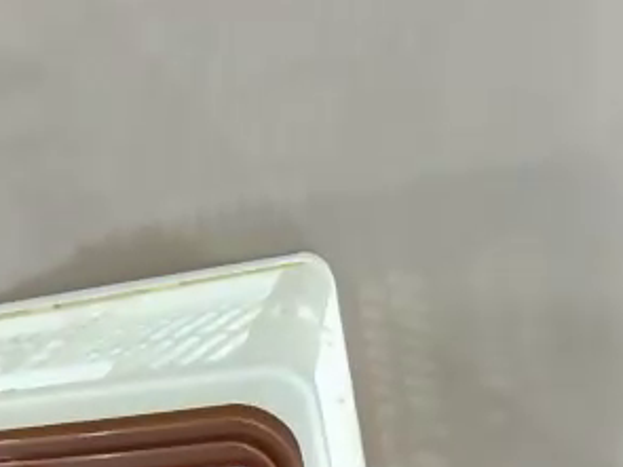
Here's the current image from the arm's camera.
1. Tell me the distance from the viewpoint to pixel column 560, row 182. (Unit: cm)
38.0 cm.
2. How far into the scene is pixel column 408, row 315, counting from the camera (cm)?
40.1 cm.
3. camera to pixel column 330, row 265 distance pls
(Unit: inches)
15.7 in.
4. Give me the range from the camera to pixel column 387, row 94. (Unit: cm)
37.8 cm.
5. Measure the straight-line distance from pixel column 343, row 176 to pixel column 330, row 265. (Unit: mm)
47 mm.
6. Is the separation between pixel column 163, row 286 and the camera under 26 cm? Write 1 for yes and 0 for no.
0
